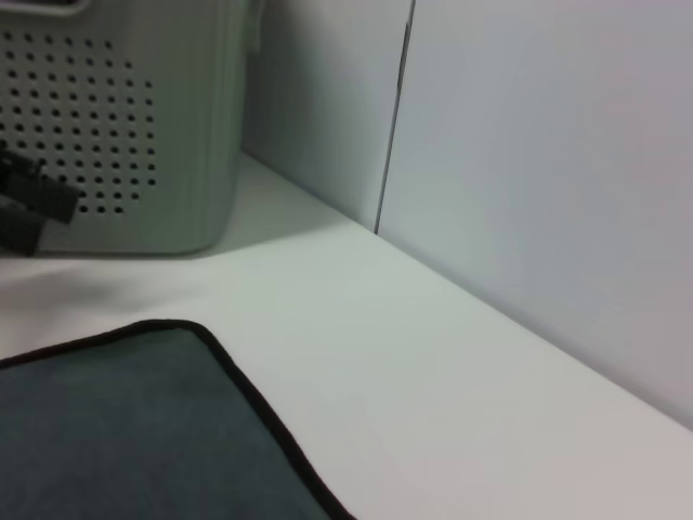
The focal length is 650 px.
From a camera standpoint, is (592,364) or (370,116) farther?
(370,116)

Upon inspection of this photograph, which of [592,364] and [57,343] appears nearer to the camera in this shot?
[57,343]

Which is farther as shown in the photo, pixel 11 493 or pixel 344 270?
pixel 344 270

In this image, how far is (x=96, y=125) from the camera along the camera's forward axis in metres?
0.38

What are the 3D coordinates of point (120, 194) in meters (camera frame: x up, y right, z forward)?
(0.044, -0.151, 0.426)

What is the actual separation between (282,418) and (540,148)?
0.791 ft

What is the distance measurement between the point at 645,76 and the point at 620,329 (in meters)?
0.15

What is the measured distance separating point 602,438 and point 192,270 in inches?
10.98

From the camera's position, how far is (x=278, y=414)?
33.5 cm

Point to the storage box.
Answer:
[120,120]

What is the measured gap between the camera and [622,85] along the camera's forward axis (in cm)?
37.7

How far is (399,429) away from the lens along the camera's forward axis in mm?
340

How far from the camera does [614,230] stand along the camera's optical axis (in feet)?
1.31

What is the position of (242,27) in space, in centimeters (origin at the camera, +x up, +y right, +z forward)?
(14.3, -6.8, 40.3)

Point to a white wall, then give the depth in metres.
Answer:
(520, 163), 0.446 metres

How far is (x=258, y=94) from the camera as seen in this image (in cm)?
71.4

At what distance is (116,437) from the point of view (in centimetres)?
30.0

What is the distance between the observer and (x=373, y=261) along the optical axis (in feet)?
1.69

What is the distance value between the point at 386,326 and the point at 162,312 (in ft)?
0.46
